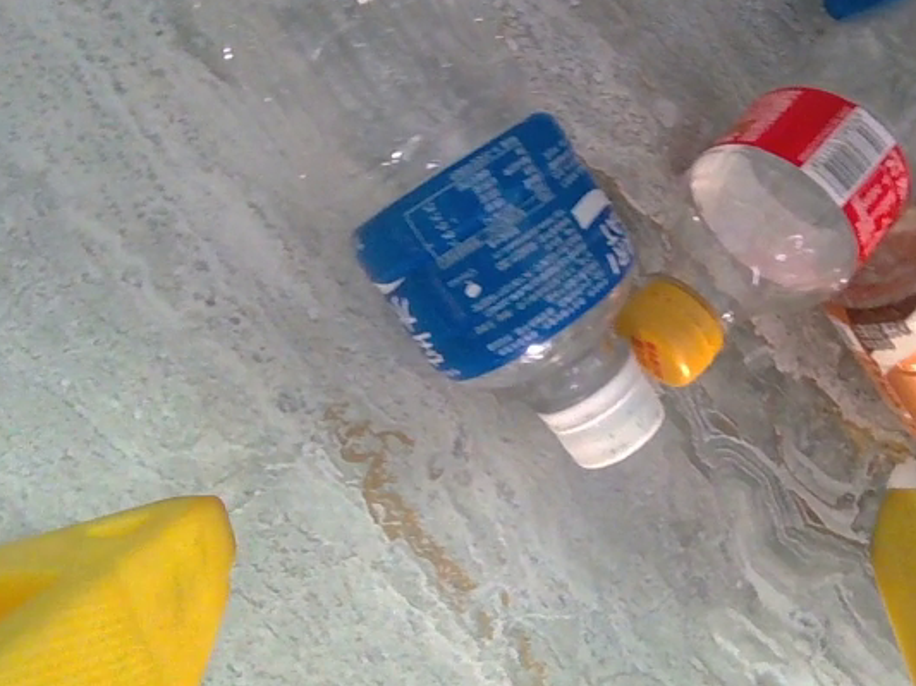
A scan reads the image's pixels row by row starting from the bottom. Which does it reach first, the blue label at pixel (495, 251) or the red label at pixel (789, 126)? the blue label
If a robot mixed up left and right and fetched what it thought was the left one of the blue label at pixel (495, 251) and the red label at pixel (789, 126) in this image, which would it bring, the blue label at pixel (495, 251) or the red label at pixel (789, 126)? the red label
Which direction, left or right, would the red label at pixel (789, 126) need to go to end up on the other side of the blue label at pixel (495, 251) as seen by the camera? left
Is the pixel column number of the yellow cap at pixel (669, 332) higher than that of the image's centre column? yes
